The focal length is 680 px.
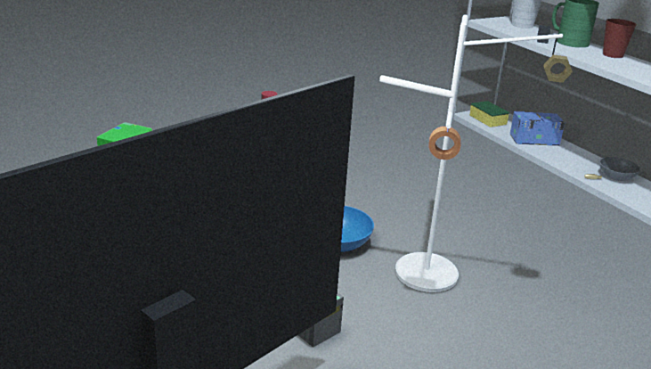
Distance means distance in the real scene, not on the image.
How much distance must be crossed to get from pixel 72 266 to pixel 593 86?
7.282 ft

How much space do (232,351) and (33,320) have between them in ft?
0.995

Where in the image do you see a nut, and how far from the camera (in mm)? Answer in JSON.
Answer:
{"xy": [562, 75], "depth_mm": 1094}

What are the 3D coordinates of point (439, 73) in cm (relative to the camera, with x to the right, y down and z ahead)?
(41.9, -40.7, 249.3)

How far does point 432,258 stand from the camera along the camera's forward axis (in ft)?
4.470

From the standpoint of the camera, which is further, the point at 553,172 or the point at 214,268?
the point at 553,172

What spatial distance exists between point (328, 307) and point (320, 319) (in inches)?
0.83

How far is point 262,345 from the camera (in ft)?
3.091

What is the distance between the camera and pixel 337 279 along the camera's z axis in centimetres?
102.3

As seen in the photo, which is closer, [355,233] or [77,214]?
[77,214]

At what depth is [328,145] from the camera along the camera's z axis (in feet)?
2.922

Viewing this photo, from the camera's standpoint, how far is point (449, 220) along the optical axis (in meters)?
1.529

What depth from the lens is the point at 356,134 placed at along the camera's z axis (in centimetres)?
194.0

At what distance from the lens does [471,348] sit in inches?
45.13

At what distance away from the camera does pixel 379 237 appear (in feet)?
4.749

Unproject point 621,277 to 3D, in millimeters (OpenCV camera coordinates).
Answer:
(596, 188, 1363)

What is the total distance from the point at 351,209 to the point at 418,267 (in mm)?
212

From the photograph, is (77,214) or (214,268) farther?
(214,268)
